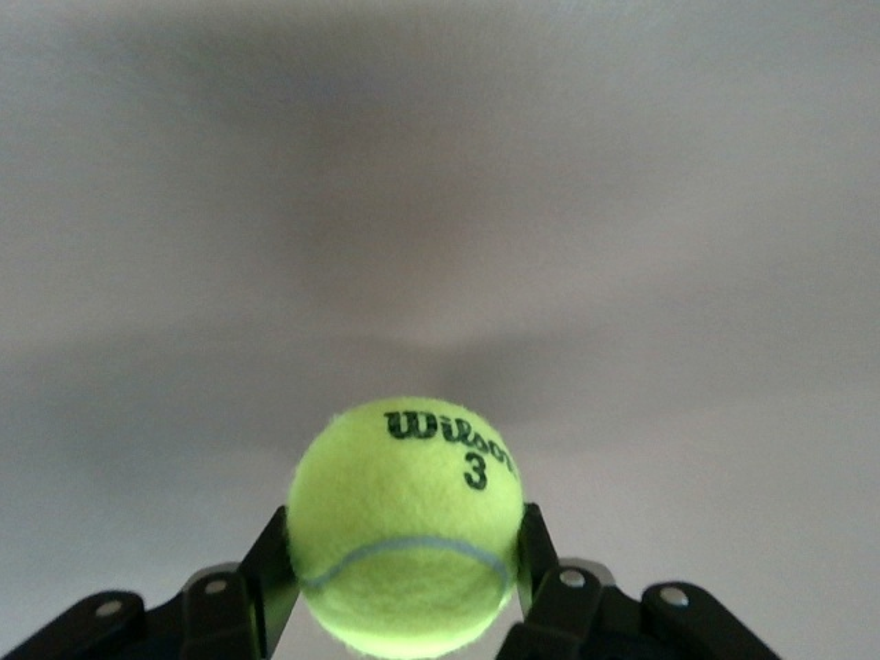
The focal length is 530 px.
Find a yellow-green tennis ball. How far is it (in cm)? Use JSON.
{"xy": [404, 502], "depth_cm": 12.1}
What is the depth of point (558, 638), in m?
0.09
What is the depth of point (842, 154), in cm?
16.0
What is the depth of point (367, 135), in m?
0.16
